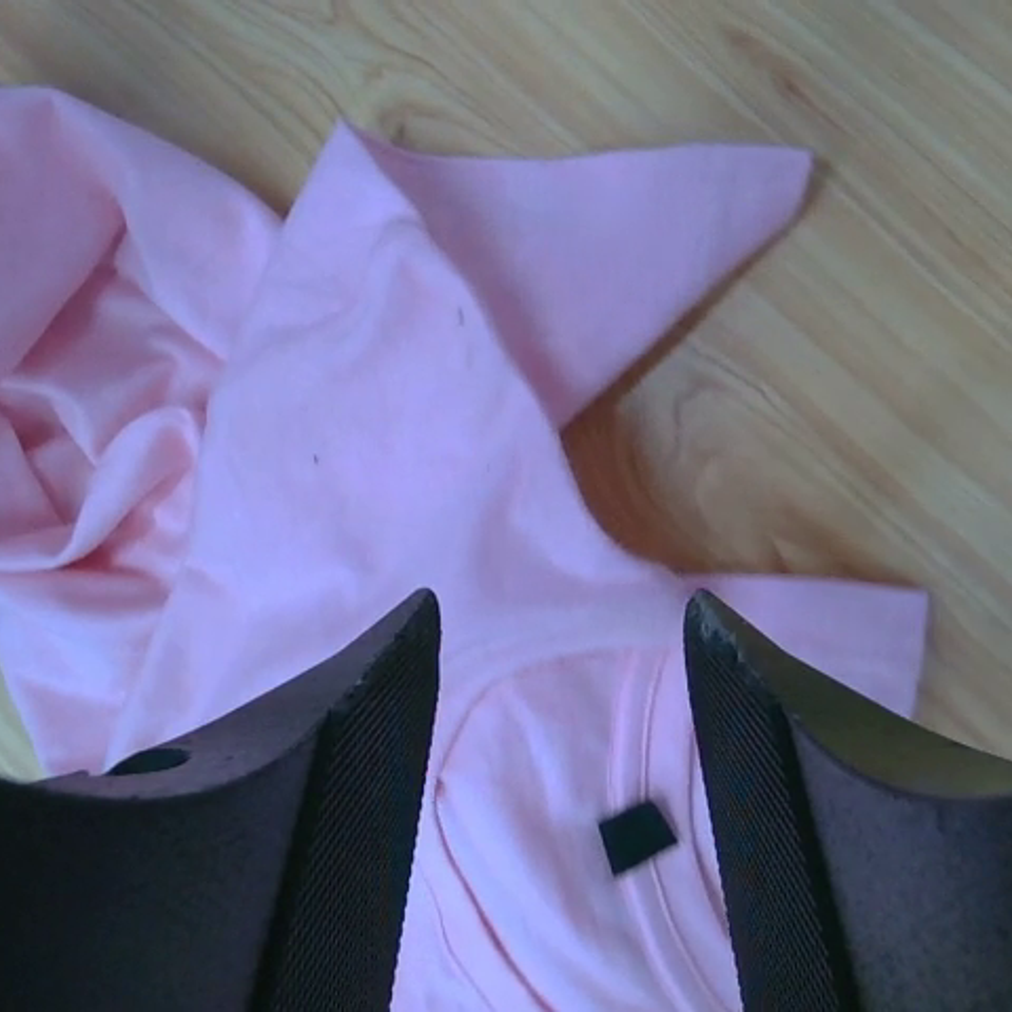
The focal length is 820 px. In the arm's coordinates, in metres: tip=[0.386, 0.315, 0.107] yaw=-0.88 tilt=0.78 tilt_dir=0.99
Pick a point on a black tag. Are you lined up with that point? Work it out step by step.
Black tag: at (635, 833)
Spot straight below the gripper: (626, 559)
Gap right in the picture: about -0.001 m
Gap up in the picture: about -0.081 m
Picture right, in the arm's axes = (cos(yaw), sin(yaw)) = (cos(-0.88), sin(-0.88)) = (0.637, -0.771)
Picture up, in the arm's axes = (-sin(yaw), cos(yaw)) = (0.771, 0.637)
Move = gap right * picture right + gap up * picture up = -0.001 * (0.637, -0.771) + (-0.081) * (0.771, 0.637) = (-0.063, -0.051) m
New position = tip + move = (0.386, 0.315) + (-0.063, -0.051) = (0.323, 0.264) m
Length of the move = sqrt((-0.063)^2 + (-0.051)^2) = 0.081 m
Lined up (within 0.02 m)? 0.081 >= 0.02, so no
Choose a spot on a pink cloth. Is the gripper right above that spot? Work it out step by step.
Pink cloth: at (209, 426)
Spot straight below the gripper: (626, 559)
Gap right in the picture: about -0.118 m
Gap up in the picture: about 0.031 m
Picture right, in the arm's axes = (cos(yaw), sin(yaw)) = (cos(-0.88), sin(-0.88)) = (0.637, -0.771)
Picture up, in the arm's axes = (-sin(yaw), cos(yaw)) = (0.771, 0.637)
Move = gap right * picture right + gap up * picture up = -0.118 * (0.637, -0.771) + 0.031 * (0.771, 0.637) = (-0.051, 0.111) m
New position = tip + move = (0.386, 0.315) + (-0.051, 0.111) = (0.335, 0.426) m
Length of the move = sqrt((-0.051)^2 + 0.111^2) = 0.122 m
Lined up (within 0.02 m)? 0.122 >= 0.02, so no
